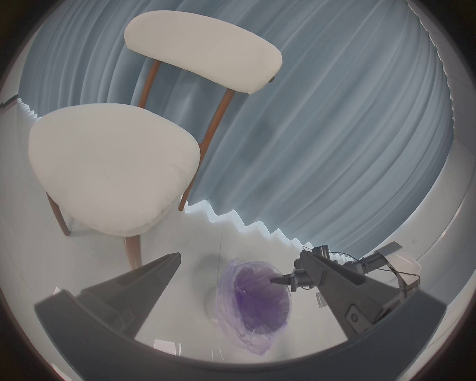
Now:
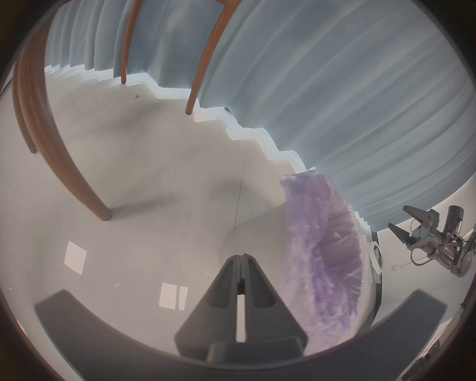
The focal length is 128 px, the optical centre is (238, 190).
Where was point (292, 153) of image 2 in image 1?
[258, 223]
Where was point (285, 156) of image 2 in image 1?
[253, 226]
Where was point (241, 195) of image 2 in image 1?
[220, 265]
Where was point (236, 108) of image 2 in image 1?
[212, 202]
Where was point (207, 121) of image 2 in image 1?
[194, 213]
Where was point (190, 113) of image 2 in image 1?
[181, 210]
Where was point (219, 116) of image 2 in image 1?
[202, 208]
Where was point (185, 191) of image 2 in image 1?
[185, 267]
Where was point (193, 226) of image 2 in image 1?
[193, 287]
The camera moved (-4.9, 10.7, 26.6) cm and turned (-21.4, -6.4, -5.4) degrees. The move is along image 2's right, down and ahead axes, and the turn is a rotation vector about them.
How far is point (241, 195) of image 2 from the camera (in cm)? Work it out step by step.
In image 1: (220, 265)
Lens distortion: too large to triangulate
Estimated depth ≈ 39.4 cm
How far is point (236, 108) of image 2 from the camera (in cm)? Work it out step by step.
In image 1: (212, 202)
Lens distortion: too large to triangulate
Estimated depth ≈ 46.8 cm
